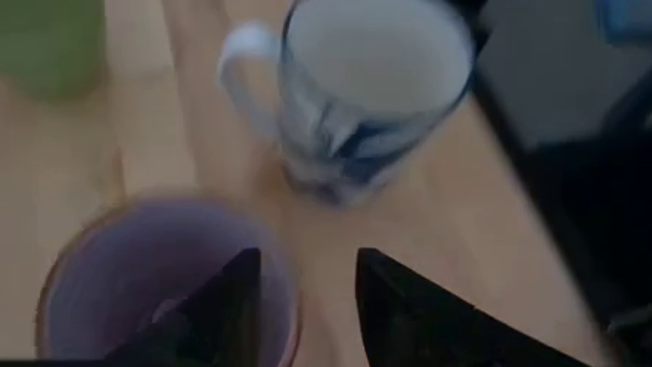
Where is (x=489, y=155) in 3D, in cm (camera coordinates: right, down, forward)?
(11.1, -1.9, 34.3)

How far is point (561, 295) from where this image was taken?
30.2 cm

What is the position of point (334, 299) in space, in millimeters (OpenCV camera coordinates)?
(4, 66, 273)

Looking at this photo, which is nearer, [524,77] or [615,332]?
[615,332]

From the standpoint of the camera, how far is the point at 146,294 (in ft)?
0.63

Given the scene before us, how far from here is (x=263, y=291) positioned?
16.9 cm

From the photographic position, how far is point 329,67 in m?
0.21

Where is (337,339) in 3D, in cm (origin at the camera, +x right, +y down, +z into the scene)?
(0.6, 8.6, 26.3)

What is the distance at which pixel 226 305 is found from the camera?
0.07 meters

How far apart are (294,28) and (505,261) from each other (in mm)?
193

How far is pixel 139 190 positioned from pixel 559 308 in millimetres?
262

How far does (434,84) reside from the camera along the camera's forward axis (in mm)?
216

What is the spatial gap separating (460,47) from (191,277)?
6.32 inches

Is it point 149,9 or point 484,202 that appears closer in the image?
point 484,202

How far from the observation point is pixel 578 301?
30.2 centimetres

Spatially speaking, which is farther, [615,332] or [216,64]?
[216,64]

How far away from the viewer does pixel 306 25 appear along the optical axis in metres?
0.22

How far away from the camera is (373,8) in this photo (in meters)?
0.23

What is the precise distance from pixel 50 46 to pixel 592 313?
347 millimetres

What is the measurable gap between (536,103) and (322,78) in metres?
1.51

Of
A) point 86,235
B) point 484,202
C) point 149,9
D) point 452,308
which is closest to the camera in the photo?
point 452,308

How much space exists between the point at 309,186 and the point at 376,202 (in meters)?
0.06

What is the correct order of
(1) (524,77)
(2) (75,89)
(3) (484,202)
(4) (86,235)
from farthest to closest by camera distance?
(1) (524,77) → (3) (484,202) → (2) (75,89) → (4) (86,235)
